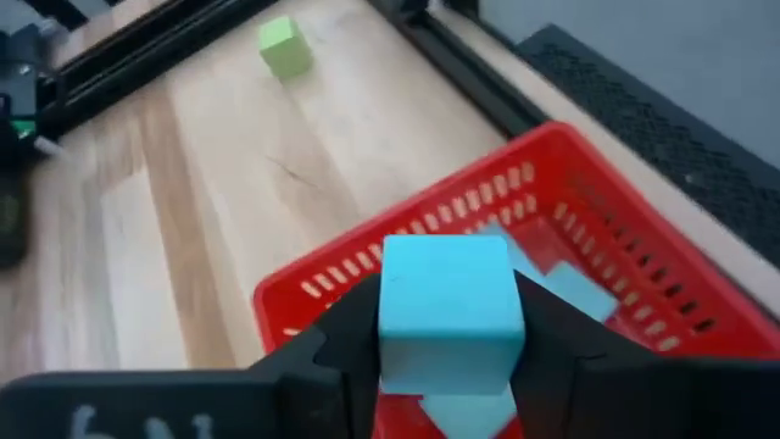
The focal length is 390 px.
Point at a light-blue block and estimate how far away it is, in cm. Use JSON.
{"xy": [451, 311], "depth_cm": 8.1}
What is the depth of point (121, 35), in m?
0.360
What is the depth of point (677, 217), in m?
0.172
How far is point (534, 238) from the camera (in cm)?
18.5
